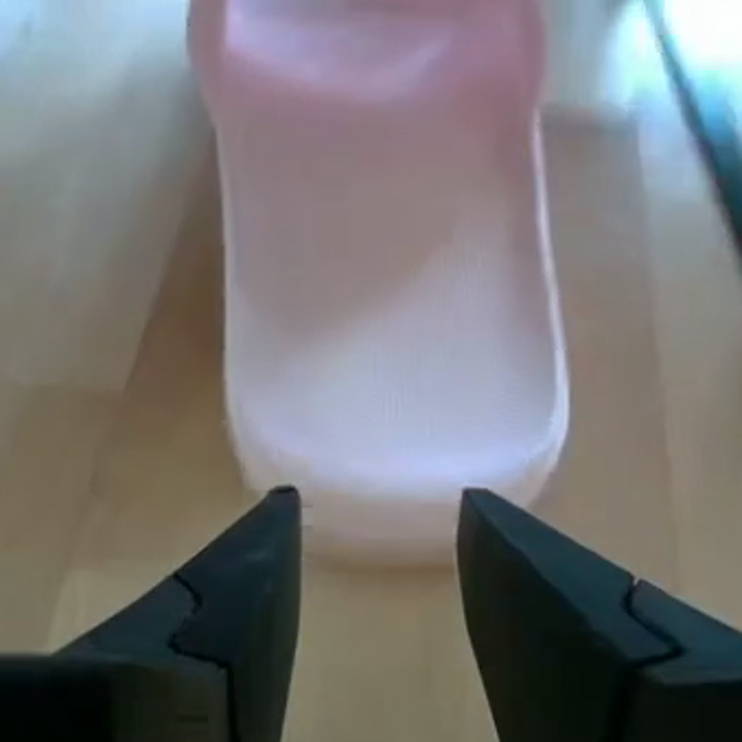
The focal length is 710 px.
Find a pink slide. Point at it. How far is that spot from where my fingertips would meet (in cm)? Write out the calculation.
Where the fingertips would meet: at (384, 524), depth ≈ 11.0 cm
Pink slide: at (397, 353), depth ≈ 18.5 cm
Forward = object depth - fingertip depth = 18.5 - 11.0 = 7.5 cm
Right of the fingertips ≈ 1.0 cm
Down from the fingertips ≈ -3.1 cm
Straight-line distance = √(forward² + right² + down²) = √(7.5² + 1.0² + (-3.1)²) = 8.2 cm
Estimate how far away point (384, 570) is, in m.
0.164
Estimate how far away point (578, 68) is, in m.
0.251
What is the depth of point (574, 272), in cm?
20.4
